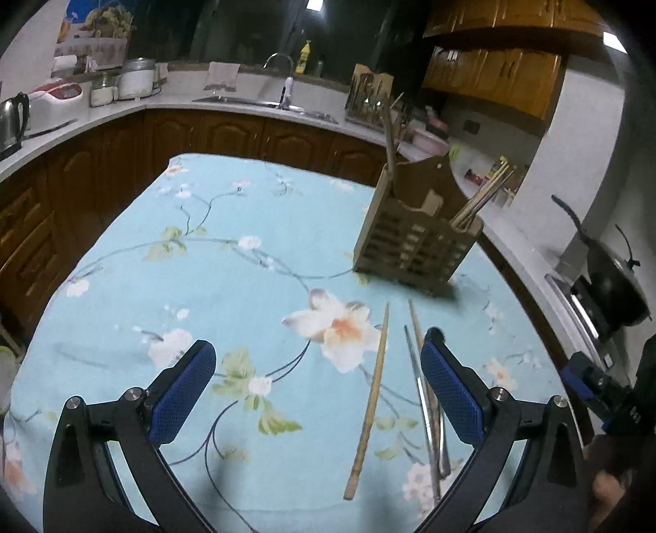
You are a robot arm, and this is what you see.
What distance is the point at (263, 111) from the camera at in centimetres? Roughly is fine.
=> The distance between the lens and the point at (263, 111) is 106 cm.
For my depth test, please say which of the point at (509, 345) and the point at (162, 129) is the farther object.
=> Between the point at (509, 345) and the point at (162, 129), the object deeper in the scene is the point at (162, 129).
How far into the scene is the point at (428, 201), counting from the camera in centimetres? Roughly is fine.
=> Along the camera's viewing axis, the point at (428, 201) is 31 cm out.
